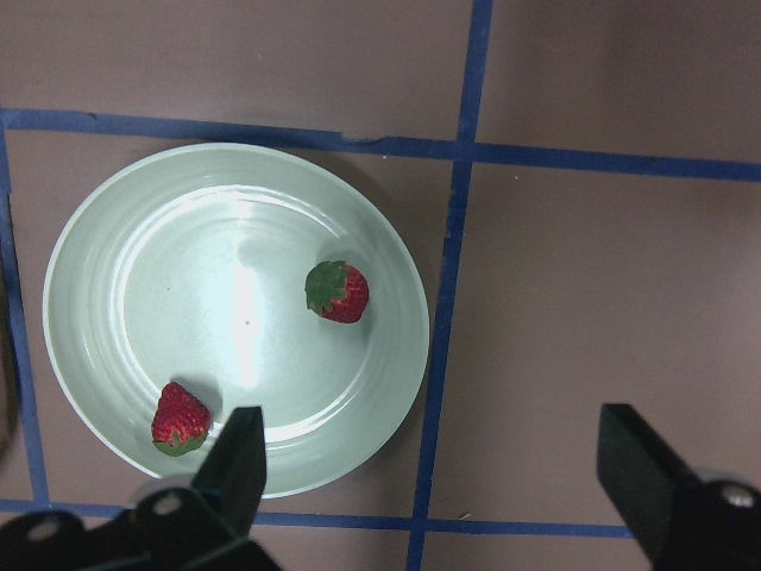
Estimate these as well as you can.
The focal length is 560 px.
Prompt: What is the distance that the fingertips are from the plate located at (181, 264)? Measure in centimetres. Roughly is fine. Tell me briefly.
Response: About 19 cm.

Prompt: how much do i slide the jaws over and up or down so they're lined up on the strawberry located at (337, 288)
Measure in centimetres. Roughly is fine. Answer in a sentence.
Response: That's 4 cm left and 1 cm up.

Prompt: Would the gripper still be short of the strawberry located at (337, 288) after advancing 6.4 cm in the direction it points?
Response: Yes.

